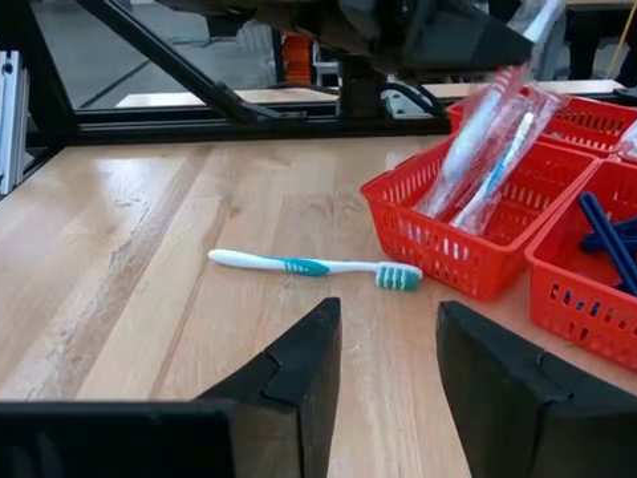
How much further away from here is pixel (462, 93) than pixel (470, 402) (inches)? No need to be exact.
Around 20 in
Tell me which of pixel (37, 320) and pixel (263, 211) sits nearer to the lens.
Pixel (37, 320)
Now determine: pixel (502, 404) or pixel (16, 393), which is farther from the camera?
Pixel (16, 393)
distance from camera to pixel (67, 129) (inches)? No need to be exact.
Around 20 in
